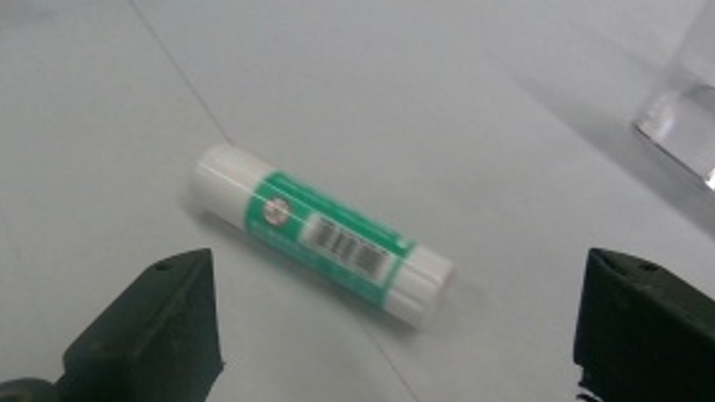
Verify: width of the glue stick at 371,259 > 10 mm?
Yep.
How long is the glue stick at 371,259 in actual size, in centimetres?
9.4 cm.
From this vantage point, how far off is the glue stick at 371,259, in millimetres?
172 mm.
